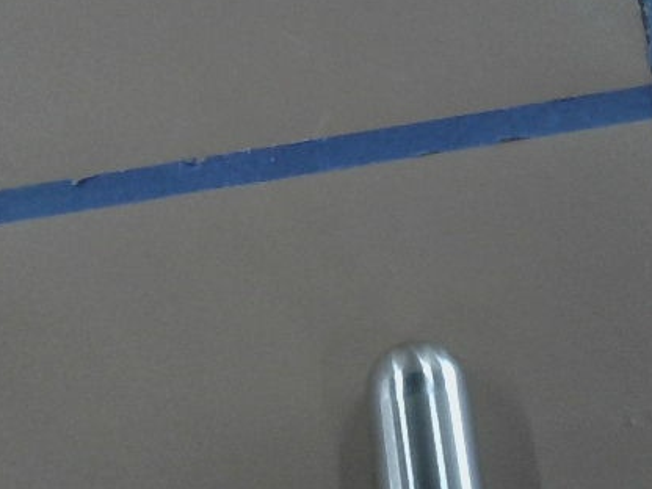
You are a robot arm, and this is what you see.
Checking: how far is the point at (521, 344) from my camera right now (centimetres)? That's 18.3 centimetres.
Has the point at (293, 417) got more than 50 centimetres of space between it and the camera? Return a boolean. False
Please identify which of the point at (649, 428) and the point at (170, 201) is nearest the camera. Pretty sure it's the point at (649, 428).
